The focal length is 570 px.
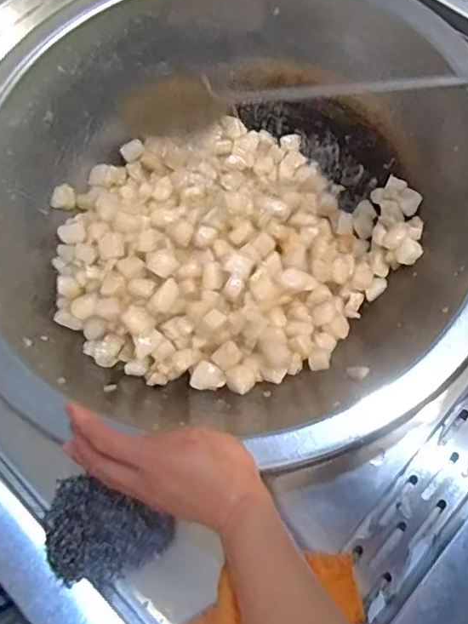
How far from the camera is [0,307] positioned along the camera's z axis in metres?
0.576

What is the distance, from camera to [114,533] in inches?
19.90

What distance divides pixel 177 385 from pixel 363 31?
18.13 inches

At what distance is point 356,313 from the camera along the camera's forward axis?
2.088ft

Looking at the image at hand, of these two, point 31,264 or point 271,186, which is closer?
point 31,264

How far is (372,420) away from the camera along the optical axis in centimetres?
47.4

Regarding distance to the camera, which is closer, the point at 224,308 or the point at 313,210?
the point at 224,308

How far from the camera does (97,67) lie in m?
0.702

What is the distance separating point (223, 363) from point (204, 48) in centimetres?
40.0

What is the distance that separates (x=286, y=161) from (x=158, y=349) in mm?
300

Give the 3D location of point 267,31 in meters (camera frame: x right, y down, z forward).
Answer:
(0.044, -0.351, 0.695)

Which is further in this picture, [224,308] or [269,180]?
[269,180]

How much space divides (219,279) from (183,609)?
307 millimetres

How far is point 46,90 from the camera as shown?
2.217 feet

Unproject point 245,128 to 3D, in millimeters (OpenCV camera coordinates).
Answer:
(18, -242, 743)

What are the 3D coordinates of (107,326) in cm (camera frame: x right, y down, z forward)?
(-12.7, 1.4, 61.0)

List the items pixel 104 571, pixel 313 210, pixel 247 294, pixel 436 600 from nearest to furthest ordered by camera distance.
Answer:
1. pixel 436 600
2. pixel 104 571
3. pixel 247 294
4. pixel 313 210

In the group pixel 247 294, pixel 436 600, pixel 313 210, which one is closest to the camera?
pixel 436 600

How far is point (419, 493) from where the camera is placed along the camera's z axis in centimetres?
51.5

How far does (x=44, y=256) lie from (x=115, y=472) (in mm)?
297

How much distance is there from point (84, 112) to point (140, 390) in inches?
13.98

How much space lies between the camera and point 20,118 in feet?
2.174

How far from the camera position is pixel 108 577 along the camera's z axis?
1.626 ft
